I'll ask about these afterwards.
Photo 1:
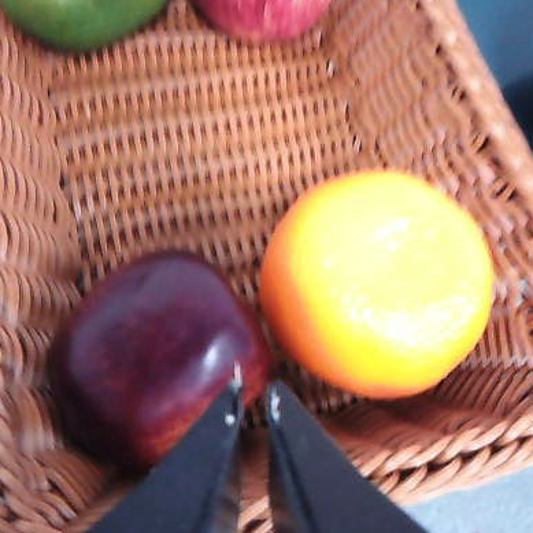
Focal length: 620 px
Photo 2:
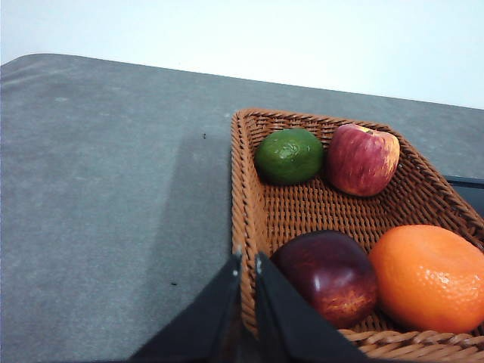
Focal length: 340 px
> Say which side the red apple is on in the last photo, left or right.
Right
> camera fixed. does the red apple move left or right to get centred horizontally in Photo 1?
Right
